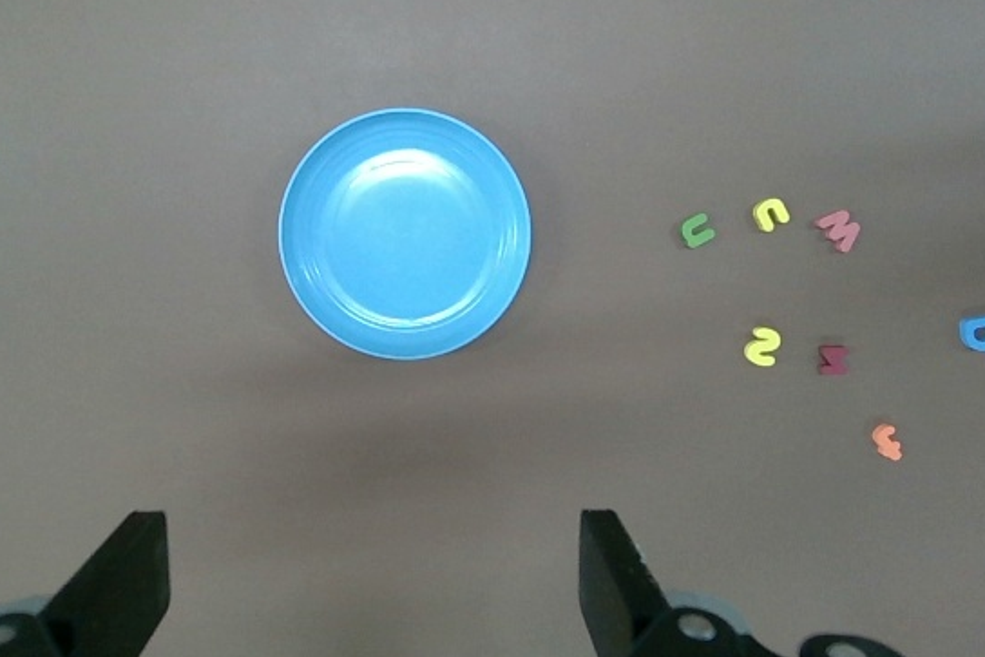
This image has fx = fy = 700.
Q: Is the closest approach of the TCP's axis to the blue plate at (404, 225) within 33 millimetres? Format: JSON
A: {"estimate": false}
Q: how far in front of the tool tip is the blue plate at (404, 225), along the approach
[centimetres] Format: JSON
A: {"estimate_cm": 40.8}
